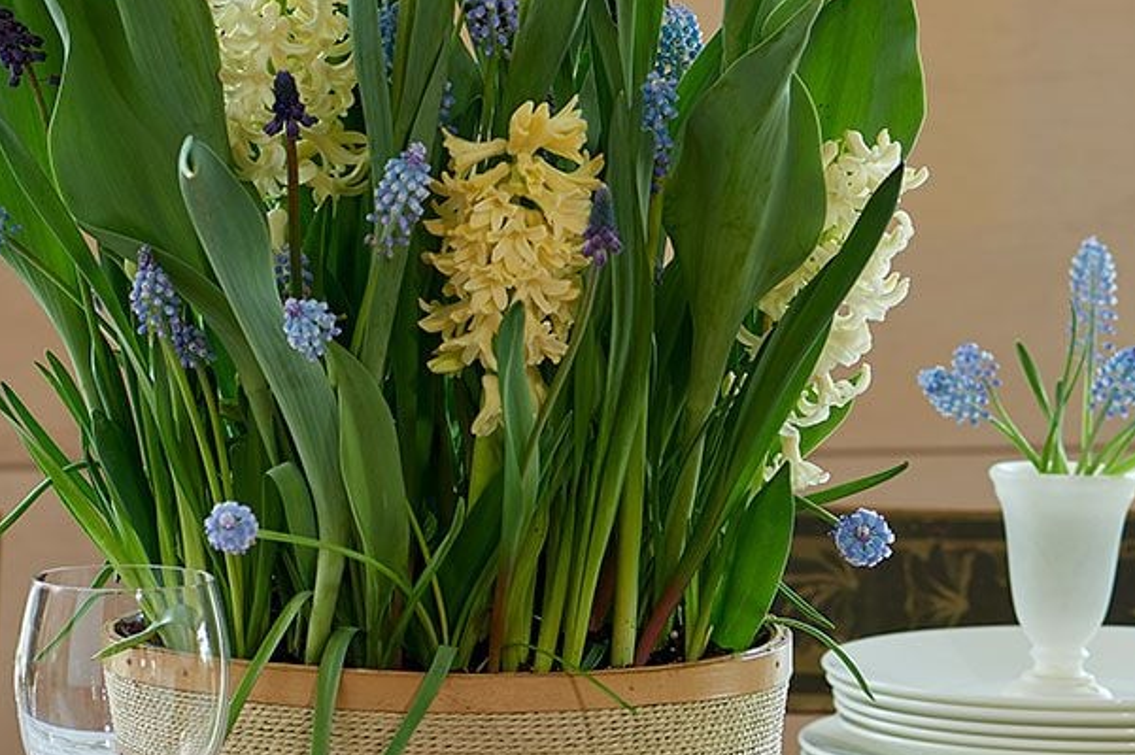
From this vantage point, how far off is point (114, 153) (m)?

1.543 meters from the camera.

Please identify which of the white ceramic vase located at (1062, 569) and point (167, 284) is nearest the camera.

The nearer one is point (167, 284).

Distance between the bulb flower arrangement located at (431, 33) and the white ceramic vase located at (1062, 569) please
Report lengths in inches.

Around 24.1 inches.

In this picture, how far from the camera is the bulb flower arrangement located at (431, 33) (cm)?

Looks like 154.3 centimeters.

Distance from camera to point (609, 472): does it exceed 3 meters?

Nope

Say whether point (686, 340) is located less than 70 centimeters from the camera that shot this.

Nope

